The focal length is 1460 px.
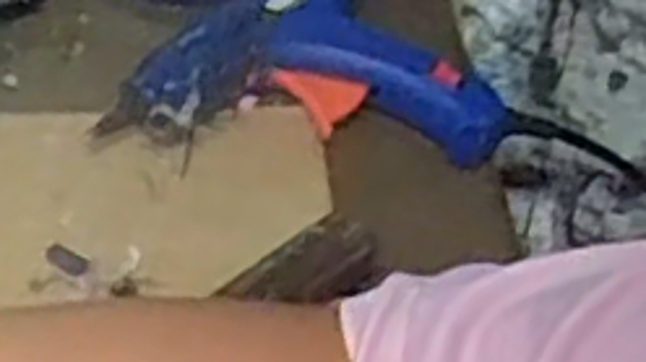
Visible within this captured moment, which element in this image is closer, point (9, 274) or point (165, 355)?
point (165, 355)

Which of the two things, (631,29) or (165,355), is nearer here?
(165,355)

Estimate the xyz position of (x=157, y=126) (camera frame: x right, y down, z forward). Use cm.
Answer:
(-5.8, -1.9, 51.1)

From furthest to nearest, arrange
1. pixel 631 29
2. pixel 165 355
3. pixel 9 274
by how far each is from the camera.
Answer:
pixel 631 29 → pixel 9 274 → pixel 165 355

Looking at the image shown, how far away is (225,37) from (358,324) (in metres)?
0.17

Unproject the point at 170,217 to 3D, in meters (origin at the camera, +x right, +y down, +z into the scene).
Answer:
(-0.053, 0.013, 0.509)

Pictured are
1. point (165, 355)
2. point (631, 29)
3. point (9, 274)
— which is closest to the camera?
point (165, 355)

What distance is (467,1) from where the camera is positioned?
611 millimetres

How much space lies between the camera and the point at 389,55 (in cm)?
53.7

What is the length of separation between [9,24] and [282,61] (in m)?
0.11

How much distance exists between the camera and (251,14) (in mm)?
532

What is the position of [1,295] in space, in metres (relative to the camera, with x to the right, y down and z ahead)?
(-0.107, 0.038, 0.482)

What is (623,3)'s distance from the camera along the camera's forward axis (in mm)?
534

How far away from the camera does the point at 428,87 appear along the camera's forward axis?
531 mm

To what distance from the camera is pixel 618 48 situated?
55.4 cm

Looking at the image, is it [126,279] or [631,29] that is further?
[631,29]

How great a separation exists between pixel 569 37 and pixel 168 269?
192 millimetres

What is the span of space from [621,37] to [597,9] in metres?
0.01

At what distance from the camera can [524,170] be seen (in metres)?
0.63

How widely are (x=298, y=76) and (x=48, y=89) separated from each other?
0.304 feet

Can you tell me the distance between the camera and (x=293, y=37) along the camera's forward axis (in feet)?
1.76

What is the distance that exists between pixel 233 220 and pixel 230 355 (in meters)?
0.13

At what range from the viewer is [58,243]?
489mm
